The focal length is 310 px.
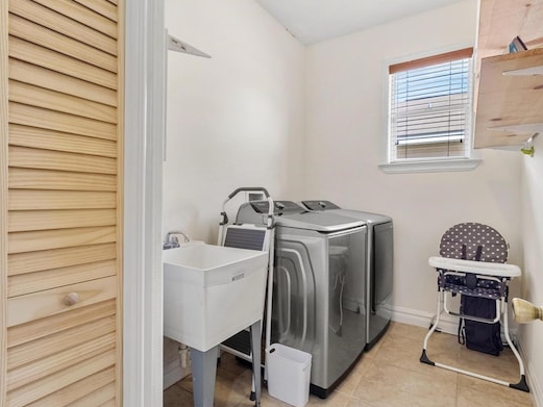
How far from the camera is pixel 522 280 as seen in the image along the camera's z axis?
238cm

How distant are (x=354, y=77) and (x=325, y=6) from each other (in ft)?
2.30

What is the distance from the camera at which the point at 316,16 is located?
9.07ft

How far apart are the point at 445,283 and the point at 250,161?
164 centimetres

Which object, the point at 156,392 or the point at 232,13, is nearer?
the point at 156,392

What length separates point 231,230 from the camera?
1997mm

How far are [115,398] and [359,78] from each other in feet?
10.0

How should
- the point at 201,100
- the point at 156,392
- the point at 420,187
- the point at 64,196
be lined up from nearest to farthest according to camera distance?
the point at 64,196 < the point at 156,392 < the point at 201,100 < the point at 420,187

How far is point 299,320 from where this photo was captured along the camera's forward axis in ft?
6.17

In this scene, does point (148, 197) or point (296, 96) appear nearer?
point (148, 197)

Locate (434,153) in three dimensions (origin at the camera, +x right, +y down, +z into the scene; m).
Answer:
(1.41, -0.44, 2.82)

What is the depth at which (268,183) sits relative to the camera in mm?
2762

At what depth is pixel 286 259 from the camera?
6.37 ft

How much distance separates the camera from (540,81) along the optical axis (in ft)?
3.63

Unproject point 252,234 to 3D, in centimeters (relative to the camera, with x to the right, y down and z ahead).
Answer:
(-12, 19, 191)

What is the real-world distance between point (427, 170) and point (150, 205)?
2478 millimetres

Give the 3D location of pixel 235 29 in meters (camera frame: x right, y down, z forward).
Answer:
(-0.28, -1.32, 2.35)

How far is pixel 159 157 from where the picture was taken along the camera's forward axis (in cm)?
104

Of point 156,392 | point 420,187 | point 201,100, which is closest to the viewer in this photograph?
point 156,392

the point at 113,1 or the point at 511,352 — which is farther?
the point at 511,352

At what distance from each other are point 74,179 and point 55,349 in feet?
1.58

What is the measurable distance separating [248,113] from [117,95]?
1.61 m

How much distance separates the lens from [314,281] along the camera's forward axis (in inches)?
71.6
